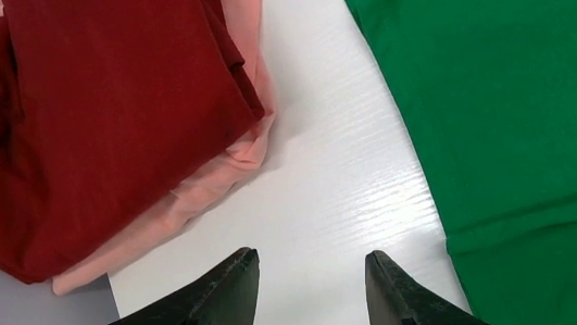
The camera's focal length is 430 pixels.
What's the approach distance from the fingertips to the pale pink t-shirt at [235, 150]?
About 11.3 centimeters along the axis.
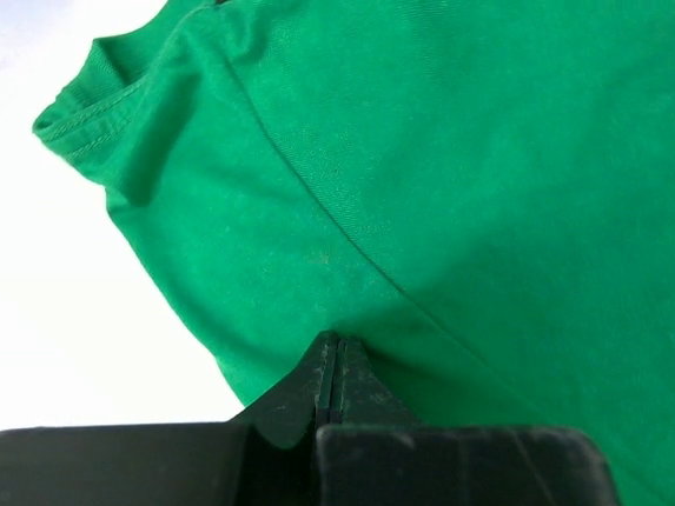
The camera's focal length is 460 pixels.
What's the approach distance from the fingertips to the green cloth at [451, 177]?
About 2.5 centimeters along the axis.
